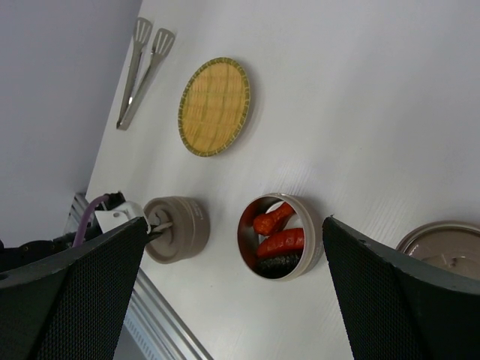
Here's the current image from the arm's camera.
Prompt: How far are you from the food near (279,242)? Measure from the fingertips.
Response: 25.9 cm

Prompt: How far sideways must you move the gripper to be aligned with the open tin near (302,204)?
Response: 8.5 cm right

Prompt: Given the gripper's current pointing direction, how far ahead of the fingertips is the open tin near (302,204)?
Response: 14.0 cm

